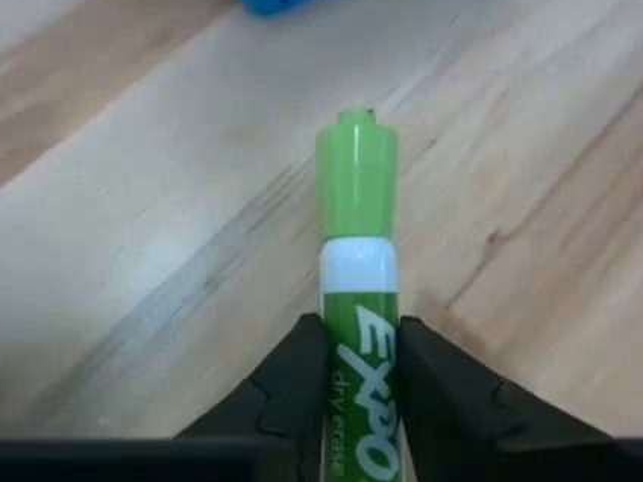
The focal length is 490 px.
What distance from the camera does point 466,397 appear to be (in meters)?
0.068

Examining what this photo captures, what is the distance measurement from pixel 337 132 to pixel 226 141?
0.038m

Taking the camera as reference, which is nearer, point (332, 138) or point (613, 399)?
point (332, 138)

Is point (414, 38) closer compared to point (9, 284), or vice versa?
point (9, 284)

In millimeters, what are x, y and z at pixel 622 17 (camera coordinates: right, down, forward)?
(95, -70, 156)

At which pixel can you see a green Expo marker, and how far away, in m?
[358,282], 0.099 m

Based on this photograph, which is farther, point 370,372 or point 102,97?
point 102,97

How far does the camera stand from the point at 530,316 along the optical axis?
0.132 m

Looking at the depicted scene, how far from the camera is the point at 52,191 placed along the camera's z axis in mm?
121

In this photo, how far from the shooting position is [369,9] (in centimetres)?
14.3

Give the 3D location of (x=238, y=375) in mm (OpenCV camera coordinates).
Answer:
(-20, 33, 118)

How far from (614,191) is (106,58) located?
14.7 centimetres

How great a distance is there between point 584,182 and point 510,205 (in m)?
0.025

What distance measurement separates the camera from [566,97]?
14.7 centimetres

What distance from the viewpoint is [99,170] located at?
123mm

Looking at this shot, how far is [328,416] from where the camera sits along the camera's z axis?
0.095m

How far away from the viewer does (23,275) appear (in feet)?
0.380

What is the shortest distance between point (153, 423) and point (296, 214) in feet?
0.202
